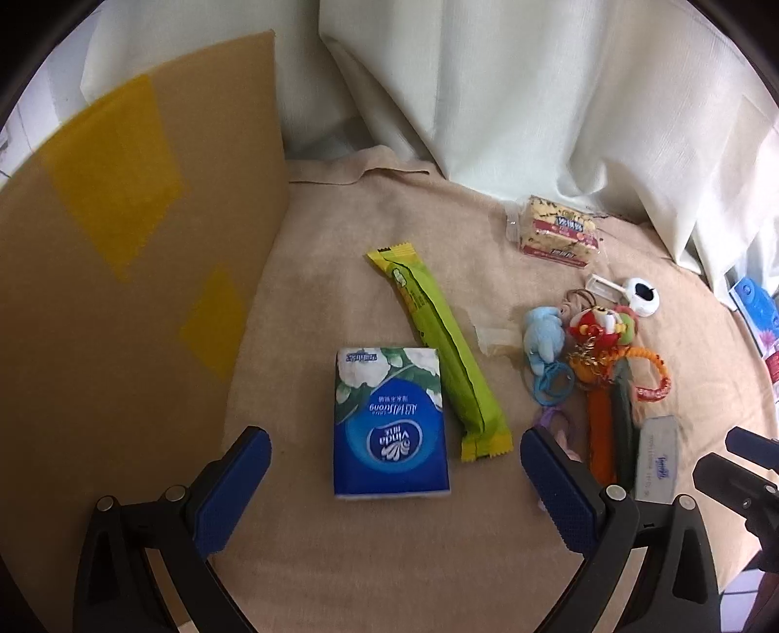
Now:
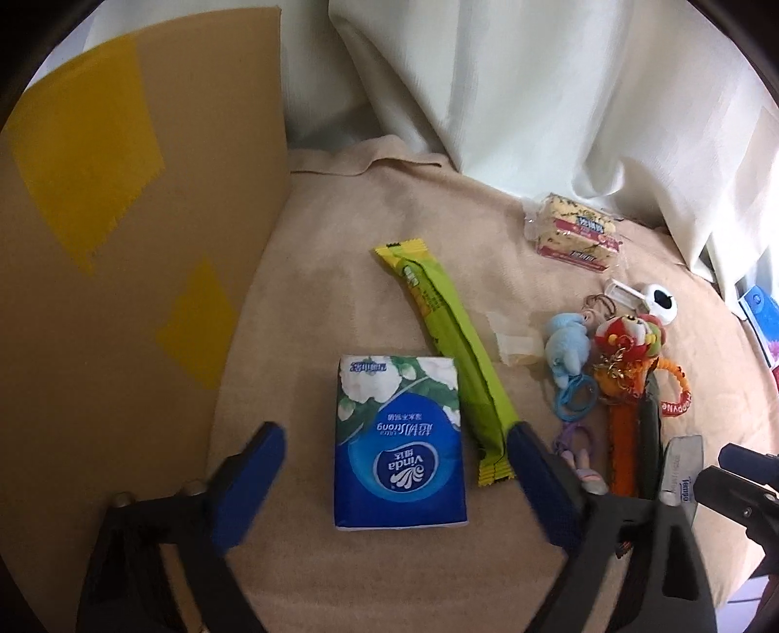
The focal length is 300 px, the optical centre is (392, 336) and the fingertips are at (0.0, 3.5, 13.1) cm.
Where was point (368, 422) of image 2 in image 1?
[362, 404]
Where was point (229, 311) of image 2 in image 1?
[239, 312]
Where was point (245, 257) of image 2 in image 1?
[251, 263]
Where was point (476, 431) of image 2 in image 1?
[458, 412]
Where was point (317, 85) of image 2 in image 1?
[311, 99]
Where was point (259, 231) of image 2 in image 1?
[263, 239]
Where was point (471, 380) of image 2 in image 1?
[452, 368]
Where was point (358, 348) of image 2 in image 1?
[354, 342]
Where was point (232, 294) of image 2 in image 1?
[242, 297]
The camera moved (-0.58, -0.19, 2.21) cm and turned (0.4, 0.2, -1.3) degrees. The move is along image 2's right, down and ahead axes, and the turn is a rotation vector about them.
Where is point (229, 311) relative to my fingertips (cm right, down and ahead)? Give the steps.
In image 1: (239, 312)
Lens distortion: too large to triangulate
Estimated depth ~ 15.0 cm
Right of the camera ~ -9.2 cm
Down from the camera ~ -1.4 cm
From the fingertips = (right, down, depth) - fingertips = (-9.2, -1.4, 15.0) - (0.0, 3.5, 13.1) = (-9.2, -4.9, 1.9) cm
Would the fingertips close on that exact spot? no
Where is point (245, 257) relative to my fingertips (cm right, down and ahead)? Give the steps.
In image 1: (251, 263)
Lens distortion: too large to triangulate
Estimated depth ~ 16.1 cm
Right of the camera ~ -8.9 cm
Down from the camera ~ -4.8 cm
From the fingertips = (right, down, depth) - fingertips = (-8.9, -4.8, 16.1) - (0.0, 3.5, 13.1) = (-8.9, -8.3, 3.0) cm
Would the fingertips close on that exact spot? no
